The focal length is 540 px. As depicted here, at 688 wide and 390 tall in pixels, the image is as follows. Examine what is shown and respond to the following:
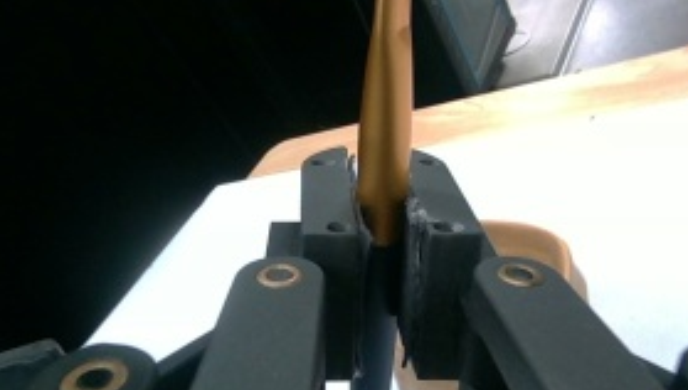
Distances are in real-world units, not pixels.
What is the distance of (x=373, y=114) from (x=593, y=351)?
0.169ft

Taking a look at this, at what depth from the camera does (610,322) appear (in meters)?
0.24

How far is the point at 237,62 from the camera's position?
147.8 cm

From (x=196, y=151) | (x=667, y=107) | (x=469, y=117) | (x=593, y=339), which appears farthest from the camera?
(x=196, y=151)

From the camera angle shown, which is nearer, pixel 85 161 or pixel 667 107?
pixel 667 107

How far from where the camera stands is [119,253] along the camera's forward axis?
1.20 meters

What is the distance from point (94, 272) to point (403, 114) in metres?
1.20

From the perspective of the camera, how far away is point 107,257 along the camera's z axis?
46.21 inches

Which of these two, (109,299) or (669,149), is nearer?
(669,149)

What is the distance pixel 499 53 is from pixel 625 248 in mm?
1819

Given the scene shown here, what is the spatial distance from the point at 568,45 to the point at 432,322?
2061mm

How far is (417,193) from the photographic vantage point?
0.10 metres

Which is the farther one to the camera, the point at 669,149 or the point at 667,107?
the point at 667,107

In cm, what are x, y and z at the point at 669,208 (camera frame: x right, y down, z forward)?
(16.3, 0.7, 26.9)

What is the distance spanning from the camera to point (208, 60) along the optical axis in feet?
4.70

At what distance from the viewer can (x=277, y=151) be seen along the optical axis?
652 mm

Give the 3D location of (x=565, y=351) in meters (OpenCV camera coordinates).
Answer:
(0.025, 0.018, 0.060)

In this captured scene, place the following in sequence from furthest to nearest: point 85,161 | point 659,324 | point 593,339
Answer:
point 85,161
point 659,324
point 593,339

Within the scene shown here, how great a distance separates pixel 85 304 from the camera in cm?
112.0

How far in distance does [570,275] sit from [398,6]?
0.398 feet

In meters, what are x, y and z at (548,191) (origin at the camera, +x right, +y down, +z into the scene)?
(0.123, -0.002, 0.324)

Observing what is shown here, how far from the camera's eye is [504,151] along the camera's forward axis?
0.38 meters
